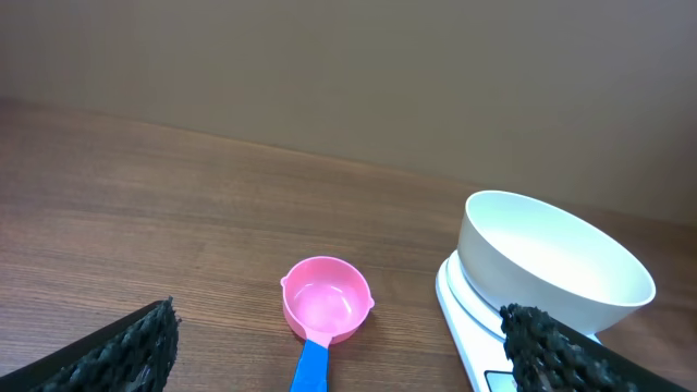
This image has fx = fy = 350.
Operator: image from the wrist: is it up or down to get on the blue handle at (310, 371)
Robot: down
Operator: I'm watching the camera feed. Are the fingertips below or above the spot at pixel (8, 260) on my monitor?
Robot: below
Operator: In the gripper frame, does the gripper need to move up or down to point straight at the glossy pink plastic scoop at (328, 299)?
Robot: down
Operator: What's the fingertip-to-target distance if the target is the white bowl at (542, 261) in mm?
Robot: ~373 millimetres
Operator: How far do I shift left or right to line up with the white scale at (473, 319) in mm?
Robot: right by 113 millimetres
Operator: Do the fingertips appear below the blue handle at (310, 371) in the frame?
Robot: no
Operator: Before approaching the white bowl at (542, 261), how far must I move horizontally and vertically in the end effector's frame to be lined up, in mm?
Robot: right by 218 millimetres, down by 167 millimetres
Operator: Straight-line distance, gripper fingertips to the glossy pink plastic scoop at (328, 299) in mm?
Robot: ~234 millimetres
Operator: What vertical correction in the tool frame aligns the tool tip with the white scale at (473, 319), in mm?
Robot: down by 169 millimetres
